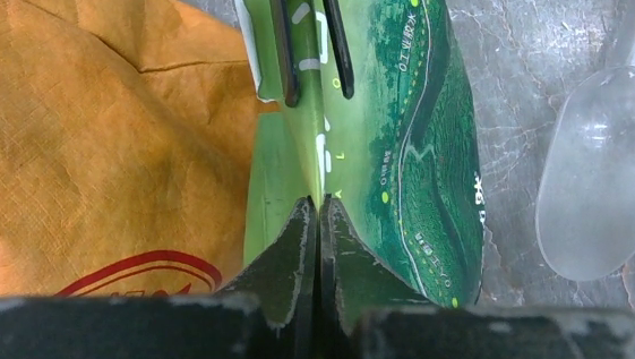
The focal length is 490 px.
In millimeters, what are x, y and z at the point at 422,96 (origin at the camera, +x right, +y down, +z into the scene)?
(48, -38, 221)

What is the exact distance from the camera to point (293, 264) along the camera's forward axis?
0.095m

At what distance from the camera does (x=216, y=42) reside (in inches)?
12.50

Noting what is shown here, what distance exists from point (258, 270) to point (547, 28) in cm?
29.3

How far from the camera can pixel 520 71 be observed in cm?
31.5

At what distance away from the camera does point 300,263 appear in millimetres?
96

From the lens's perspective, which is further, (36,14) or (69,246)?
(36,14)

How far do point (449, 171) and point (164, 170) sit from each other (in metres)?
0.142

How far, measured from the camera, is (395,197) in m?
0.212

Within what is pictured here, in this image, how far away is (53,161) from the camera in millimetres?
189

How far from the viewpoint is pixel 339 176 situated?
18.0cm

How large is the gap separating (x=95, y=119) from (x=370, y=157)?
0.120m

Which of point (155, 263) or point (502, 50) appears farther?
point (502, 50)

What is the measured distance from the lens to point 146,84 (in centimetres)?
28.0

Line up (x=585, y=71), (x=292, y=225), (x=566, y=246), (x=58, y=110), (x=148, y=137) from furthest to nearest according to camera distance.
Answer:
(x=585, y=71), (x=566, y=246), (x=148, y=137), (x=58, y=110), (x=292, y=225)

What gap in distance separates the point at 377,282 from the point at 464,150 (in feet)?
0.664

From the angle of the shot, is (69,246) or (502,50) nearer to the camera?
(69,246)

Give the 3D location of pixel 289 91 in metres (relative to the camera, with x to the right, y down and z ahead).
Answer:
(-0.008, -0.025, 0.139)

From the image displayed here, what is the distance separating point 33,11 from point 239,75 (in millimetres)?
118

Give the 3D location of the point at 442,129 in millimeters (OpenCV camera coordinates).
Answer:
(63, -26, 247)

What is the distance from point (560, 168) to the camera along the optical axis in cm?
29.7

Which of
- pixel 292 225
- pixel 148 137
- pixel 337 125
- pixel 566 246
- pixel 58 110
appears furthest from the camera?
pixel 566 246

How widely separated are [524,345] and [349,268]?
61 mm
